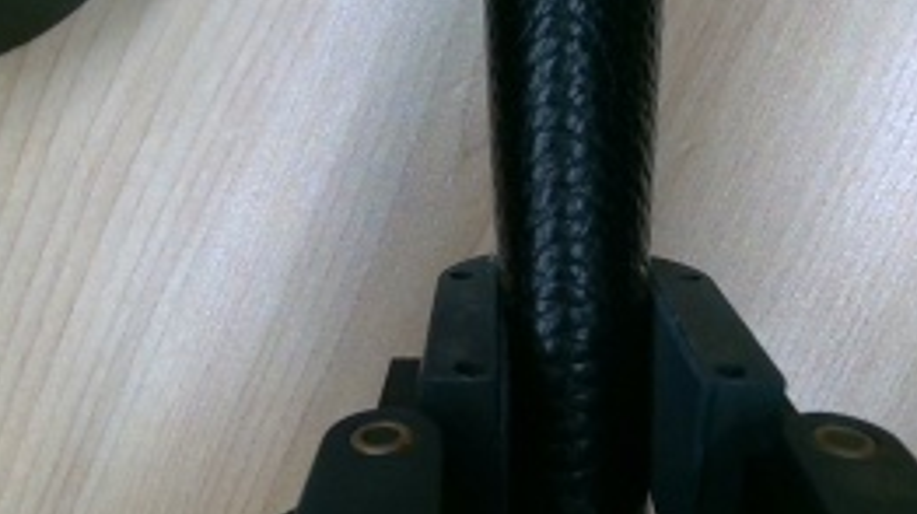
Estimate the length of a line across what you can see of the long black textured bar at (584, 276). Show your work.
Physical span ≈ 1.7 cm
Edges: (505, 276), (645, 276)
Span in the image = 645 − 505 = 140 px
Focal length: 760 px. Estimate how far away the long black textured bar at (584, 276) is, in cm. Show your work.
Distance from the camera = focal length × physical span / span in the image = 760 × 1.7 / 140 = 9.2 cm
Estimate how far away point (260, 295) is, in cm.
18.3
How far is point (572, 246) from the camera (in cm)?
9.1
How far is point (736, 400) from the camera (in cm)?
7.6
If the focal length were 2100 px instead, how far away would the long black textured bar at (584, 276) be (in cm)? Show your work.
Distance from the camera = focal length × physical span / span in the image = 2100 × 1.7 / 140 = 25.5 cm
